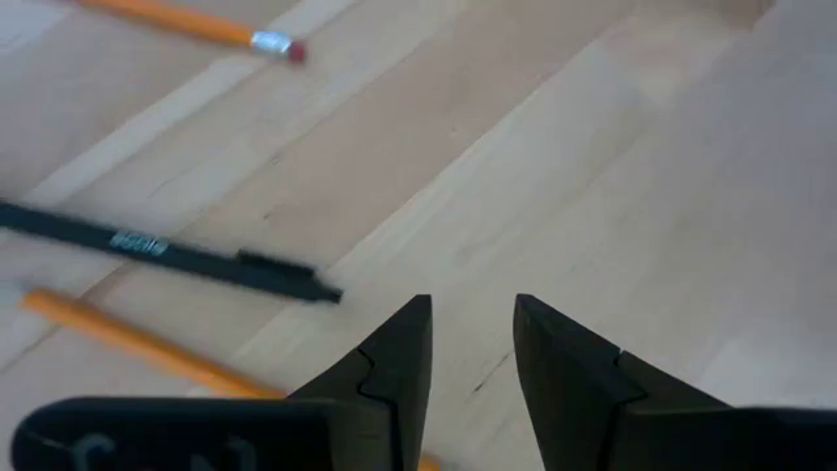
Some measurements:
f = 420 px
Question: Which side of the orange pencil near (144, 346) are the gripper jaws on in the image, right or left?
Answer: Right

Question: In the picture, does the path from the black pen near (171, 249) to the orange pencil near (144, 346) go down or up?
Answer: Down

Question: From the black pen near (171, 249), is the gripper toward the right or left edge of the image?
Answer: Right

